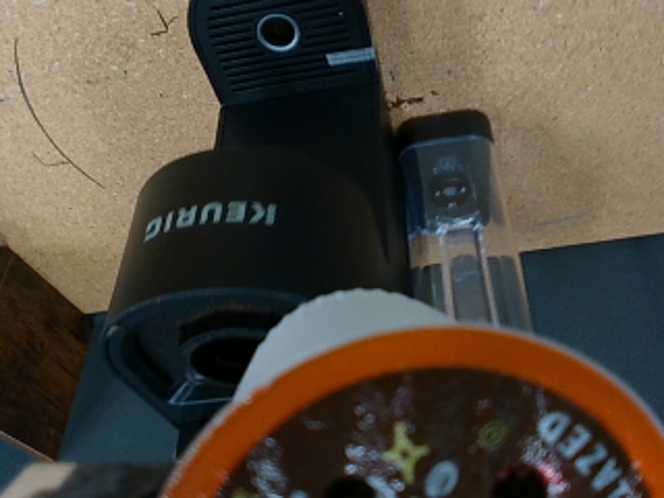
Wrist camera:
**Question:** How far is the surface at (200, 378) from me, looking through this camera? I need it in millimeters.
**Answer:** Approximately 291 mm.

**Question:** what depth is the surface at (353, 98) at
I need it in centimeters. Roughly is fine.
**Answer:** Approximately 45 cm.

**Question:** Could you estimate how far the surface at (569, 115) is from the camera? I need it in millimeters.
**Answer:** That's 517 mm.

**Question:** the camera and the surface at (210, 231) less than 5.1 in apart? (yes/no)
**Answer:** No

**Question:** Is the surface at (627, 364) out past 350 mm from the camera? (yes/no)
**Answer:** Yes

